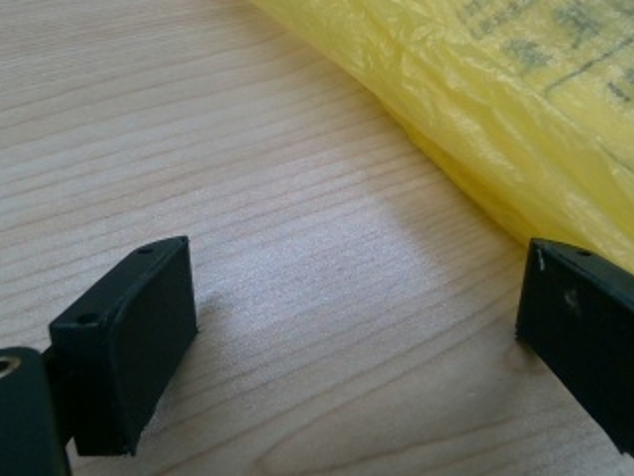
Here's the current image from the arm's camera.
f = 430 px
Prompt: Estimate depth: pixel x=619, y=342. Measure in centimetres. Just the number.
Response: 6.7

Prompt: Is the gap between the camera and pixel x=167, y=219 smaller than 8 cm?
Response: Nope

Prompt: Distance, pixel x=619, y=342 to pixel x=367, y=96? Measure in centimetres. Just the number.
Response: 9.9

